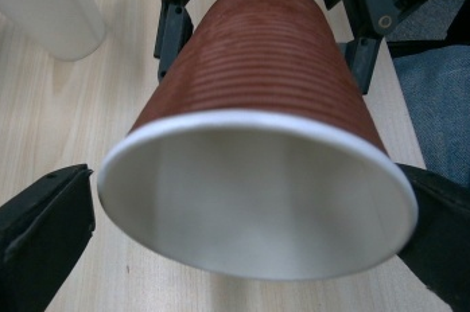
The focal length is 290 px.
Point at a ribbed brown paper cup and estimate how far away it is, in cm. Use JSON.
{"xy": [256, 121], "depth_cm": 5.4}
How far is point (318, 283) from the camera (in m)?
0.17
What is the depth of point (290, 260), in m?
0.10
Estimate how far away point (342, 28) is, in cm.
22.3
